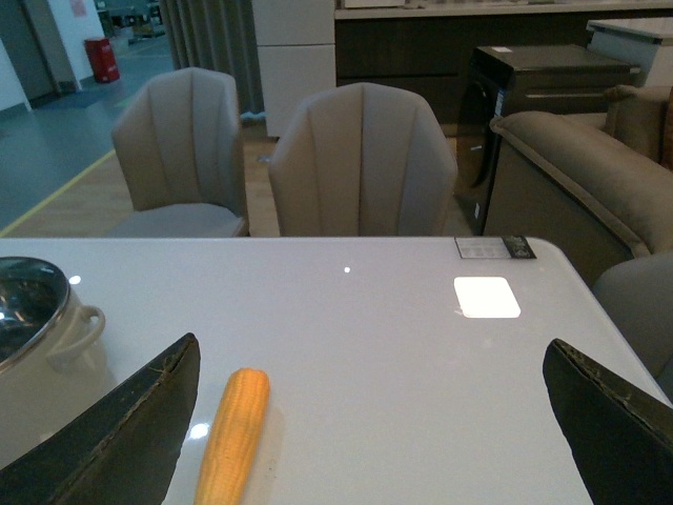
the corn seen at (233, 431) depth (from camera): 0.409 m
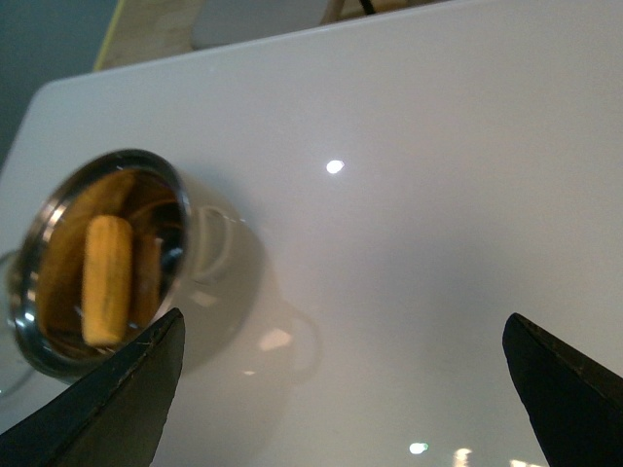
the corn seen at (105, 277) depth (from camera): 0.427 m
